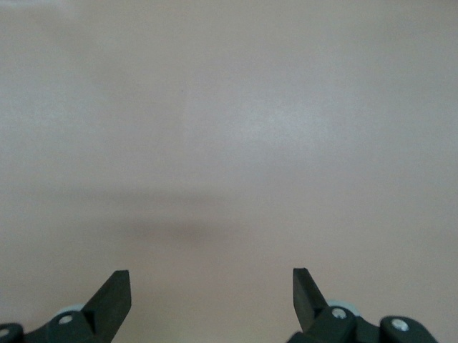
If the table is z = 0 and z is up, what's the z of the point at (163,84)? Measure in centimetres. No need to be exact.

0

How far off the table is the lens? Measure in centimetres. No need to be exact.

64

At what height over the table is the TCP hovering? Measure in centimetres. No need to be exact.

48

